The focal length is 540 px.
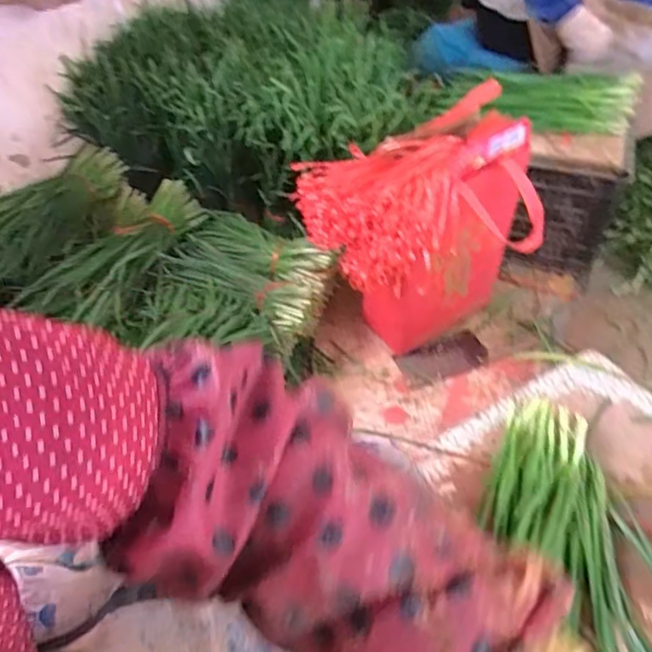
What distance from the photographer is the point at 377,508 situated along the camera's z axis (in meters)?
0.240

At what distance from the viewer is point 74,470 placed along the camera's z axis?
20.5 cm

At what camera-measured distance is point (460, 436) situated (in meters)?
0.732

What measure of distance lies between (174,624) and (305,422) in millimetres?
240

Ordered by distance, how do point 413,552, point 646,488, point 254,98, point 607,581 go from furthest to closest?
point 254,98 → point 646,488 → point 607,581 → point 413,552

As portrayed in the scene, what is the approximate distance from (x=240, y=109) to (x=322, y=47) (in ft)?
0.854

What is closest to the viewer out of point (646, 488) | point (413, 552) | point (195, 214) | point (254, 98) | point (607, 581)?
point (413, 552)

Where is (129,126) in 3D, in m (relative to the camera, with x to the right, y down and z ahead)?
(-0.430, -0.436, 1.176)

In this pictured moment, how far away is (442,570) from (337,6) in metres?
1.701

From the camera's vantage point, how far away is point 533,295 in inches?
48.52

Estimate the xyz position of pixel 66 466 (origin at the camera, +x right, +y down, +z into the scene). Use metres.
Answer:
(-0.097, 0.052, 0.203)

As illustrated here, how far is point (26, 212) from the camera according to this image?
107.8cm

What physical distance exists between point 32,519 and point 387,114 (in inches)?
37.34

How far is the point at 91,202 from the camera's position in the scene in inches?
47.86

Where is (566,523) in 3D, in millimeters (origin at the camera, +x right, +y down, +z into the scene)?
(259, 213, 594)

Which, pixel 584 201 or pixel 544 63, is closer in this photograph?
pixel 584 201

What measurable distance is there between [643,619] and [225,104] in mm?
1051

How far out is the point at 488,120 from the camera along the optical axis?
95.6 cm

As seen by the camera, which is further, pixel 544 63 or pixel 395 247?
pixel 544 63

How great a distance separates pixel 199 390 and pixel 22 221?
1.019m

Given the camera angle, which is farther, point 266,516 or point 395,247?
point 395,247

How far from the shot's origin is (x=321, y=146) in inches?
39.56

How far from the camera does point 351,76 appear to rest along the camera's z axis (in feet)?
3.553
